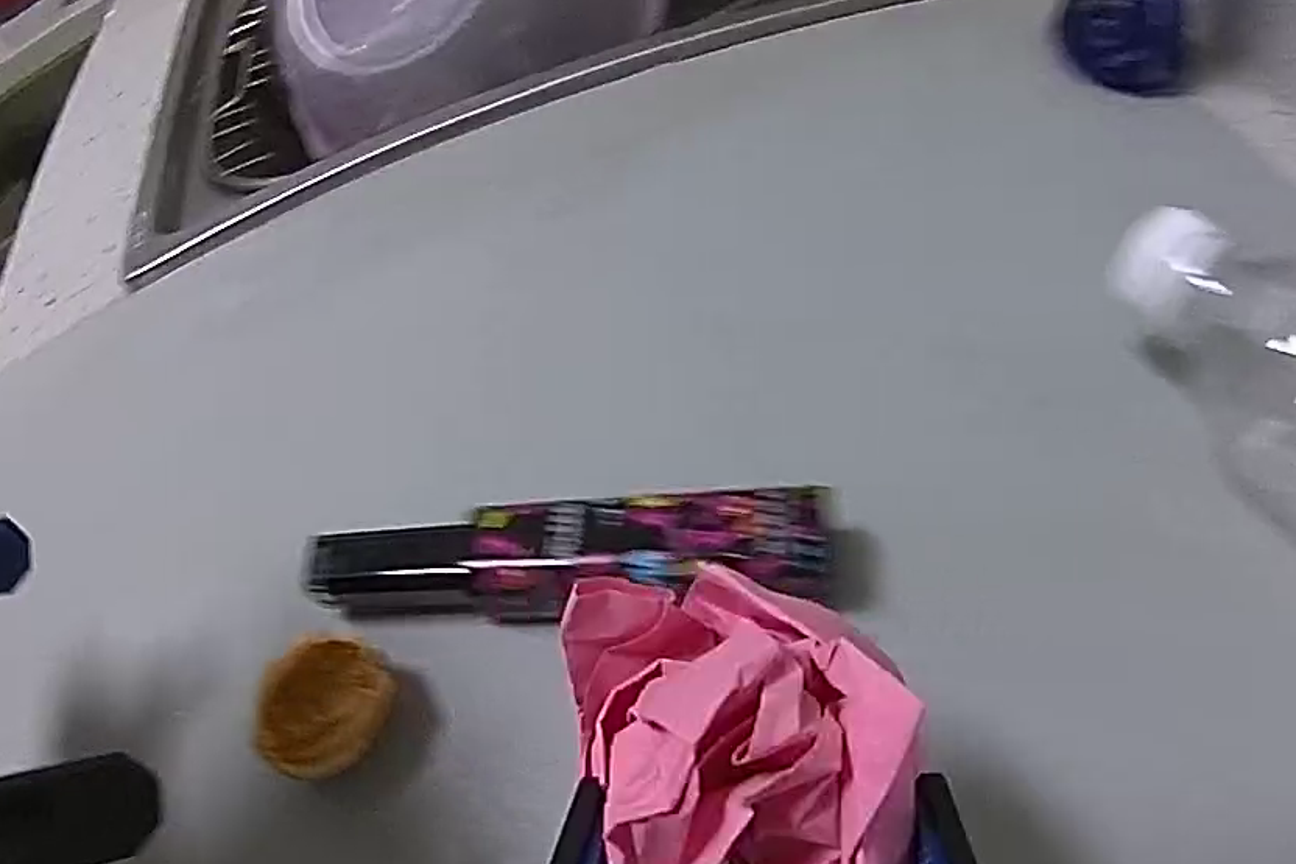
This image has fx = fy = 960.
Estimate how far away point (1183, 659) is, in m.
0.200
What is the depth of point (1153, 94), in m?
0.302
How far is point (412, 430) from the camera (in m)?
0.257
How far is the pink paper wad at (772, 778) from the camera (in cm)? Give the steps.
Physical size ≈ 3.8 cm
Endpoints: (606, 806), (918, 755)
Size in pixels = sqrt((918 - 606)^2 + (806 - 755)^2) = 316 px
Depth = focal length * physical size / size in pixels = 960 * 3.8 / 316 = 11.5 cm
